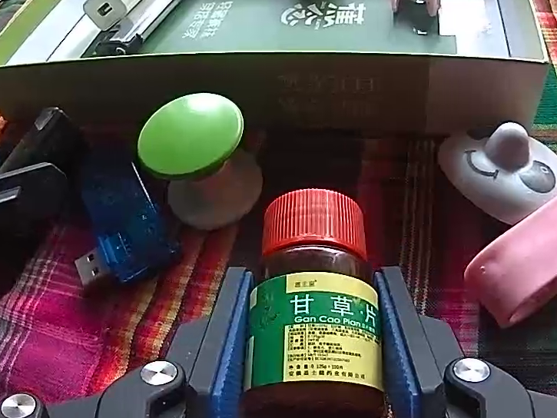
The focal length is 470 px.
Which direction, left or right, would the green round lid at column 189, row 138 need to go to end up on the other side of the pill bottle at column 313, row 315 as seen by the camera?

right

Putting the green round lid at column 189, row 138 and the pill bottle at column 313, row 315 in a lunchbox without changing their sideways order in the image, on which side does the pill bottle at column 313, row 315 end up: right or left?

right

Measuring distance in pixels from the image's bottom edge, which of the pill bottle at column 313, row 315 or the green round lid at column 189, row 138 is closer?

the pill bottle

